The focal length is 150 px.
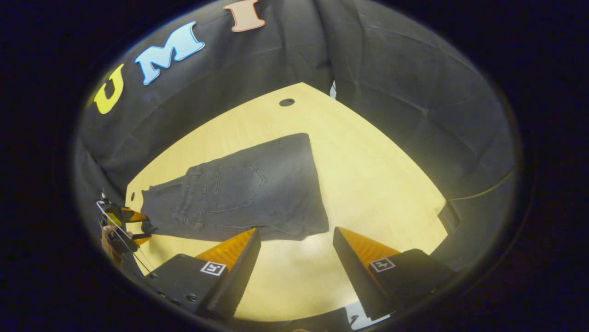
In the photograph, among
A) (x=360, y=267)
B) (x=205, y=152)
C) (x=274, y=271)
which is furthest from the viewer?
(x=205, y=152)

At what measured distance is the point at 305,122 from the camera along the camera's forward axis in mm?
379

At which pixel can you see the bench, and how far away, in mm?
(377, 184), 254 mm

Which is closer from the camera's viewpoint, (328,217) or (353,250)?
(353,250)

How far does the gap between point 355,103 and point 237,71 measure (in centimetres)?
52.2

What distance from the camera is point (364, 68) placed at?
0.367m

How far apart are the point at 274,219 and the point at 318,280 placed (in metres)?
0.144

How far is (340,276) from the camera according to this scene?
172mm

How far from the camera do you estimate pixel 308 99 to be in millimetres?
452

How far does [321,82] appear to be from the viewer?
0.611 m

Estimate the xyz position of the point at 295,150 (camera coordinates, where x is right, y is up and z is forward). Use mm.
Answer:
(0, 43, 285)

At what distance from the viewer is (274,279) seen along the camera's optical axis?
18.3 cm

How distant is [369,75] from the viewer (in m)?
0.373

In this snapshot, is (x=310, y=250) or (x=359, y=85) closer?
(x=310, y=250)

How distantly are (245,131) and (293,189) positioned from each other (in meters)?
0.275

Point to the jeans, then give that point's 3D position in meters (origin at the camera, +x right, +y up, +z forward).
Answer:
[249, 189], at (-0.085, -0.041, 0.259)

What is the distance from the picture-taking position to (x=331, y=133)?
34.4cm

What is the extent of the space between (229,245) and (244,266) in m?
0.028

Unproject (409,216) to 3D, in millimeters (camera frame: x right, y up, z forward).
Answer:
(216, -99, 205)
